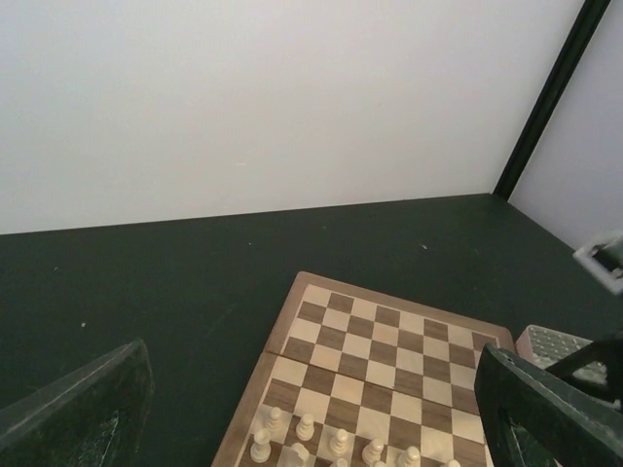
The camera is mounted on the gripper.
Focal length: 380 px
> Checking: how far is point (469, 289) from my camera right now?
579mm
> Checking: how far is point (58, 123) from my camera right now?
503mm
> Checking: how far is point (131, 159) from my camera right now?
565mm
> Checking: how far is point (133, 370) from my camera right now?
87mm
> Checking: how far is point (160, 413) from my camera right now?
362mm
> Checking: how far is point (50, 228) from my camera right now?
581mm
